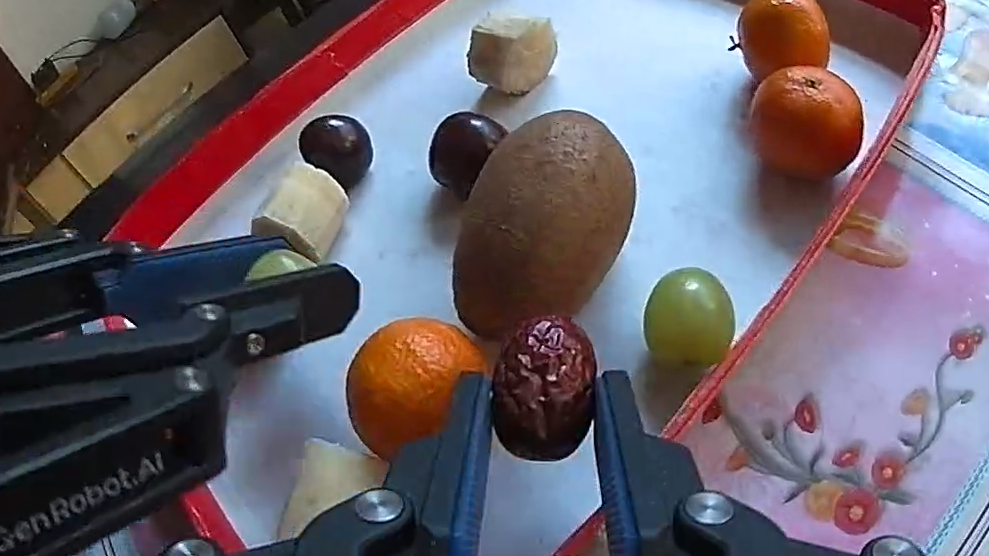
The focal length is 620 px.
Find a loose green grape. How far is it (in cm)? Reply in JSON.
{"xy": [688, 317], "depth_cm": 14.0}
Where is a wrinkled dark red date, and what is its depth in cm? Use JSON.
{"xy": [543, 387], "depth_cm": 11.5}
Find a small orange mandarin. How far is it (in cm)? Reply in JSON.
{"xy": [413, 382], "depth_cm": 12.8}
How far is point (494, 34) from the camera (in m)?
0.206
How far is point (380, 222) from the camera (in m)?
0.202
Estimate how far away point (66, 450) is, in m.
0.065
